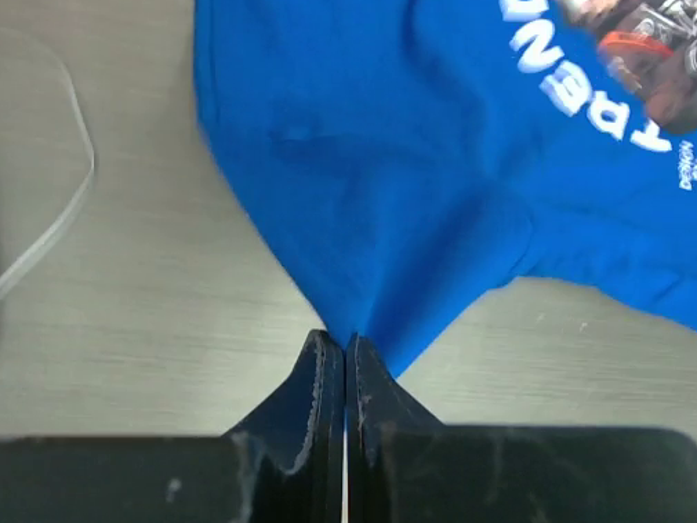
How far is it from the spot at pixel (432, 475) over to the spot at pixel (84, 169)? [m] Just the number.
0.311
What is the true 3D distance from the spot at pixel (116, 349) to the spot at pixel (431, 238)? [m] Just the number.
0.192
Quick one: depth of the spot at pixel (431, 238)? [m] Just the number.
0.319
